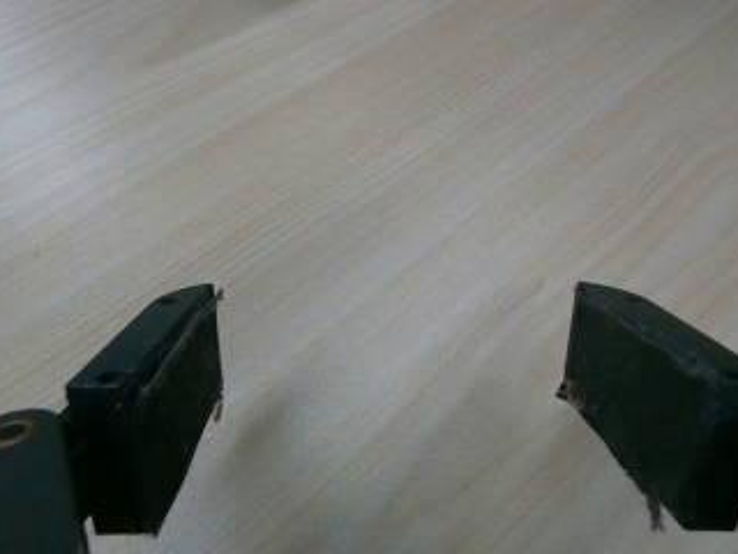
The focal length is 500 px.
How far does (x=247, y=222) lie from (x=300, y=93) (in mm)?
60

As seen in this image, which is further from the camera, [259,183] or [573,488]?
[259,183]

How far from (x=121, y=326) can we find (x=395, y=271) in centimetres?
7.5

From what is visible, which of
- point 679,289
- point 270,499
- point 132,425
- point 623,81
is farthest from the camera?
point 623,81

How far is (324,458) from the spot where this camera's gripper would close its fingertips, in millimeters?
37

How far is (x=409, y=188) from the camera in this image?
0.512 ft

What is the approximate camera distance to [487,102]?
177 mm

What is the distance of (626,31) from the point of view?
7.92 inches

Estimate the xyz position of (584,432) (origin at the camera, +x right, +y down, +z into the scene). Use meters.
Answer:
(0.050, 0.036, 0.117)

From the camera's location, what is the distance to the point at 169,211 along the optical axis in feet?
0.493

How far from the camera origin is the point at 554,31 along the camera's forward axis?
0.201 m

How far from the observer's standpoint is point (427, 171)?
0.525ft

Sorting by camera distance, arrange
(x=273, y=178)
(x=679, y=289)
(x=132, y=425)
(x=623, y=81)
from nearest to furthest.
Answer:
1. (x=132, y=425)
2. (x=679, y=289)
3. (x=273, y=178)
4. (x=623, y=81)

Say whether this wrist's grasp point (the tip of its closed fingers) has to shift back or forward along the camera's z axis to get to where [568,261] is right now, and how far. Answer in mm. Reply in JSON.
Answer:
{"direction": "forward", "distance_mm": 29}

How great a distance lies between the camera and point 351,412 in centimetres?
11.9

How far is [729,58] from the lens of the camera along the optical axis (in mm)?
192

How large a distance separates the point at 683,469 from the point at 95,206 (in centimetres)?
15.9

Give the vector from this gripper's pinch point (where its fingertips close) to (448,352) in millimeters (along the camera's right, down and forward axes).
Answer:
(14, 11, 14)

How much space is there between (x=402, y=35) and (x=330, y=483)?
0.552ft

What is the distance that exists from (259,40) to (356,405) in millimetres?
152

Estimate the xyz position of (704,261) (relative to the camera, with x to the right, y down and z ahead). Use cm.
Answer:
(9.5, -0.4, 14.3)

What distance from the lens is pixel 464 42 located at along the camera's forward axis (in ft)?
0.645

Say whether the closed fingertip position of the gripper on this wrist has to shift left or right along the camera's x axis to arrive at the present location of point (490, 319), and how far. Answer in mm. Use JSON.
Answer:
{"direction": "right", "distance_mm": 25}

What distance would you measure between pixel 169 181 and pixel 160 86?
49 millimetres

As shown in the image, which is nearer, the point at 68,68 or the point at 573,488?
the point at 573,488

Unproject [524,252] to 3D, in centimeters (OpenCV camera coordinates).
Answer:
(4.4, -0.7, 14.4)

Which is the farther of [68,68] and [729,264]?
[68,68]
